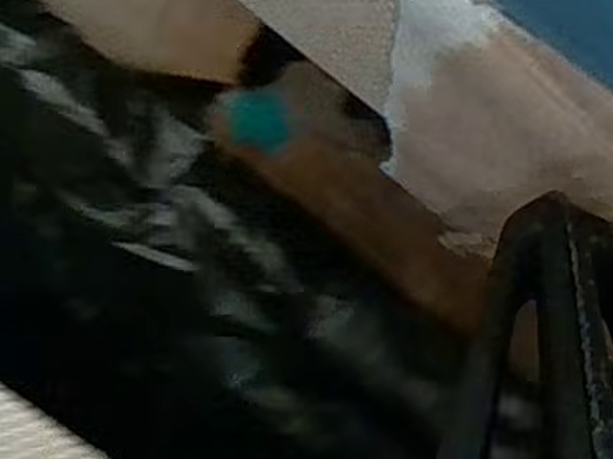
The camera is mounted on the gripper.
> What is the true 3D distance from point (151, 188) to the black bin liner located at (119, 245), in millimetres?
around 15 mm
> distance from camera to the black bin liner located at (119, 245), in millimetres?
around 214 mm
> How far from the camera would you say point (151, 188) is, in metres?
around 0.211 m
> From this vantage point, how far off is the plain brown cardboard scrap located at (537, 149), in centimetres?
around 13.2 cm
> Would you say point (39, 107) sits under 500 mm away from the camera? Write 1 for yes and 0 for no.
1
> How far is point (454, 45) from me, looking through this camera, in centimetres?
around 12.9 cm
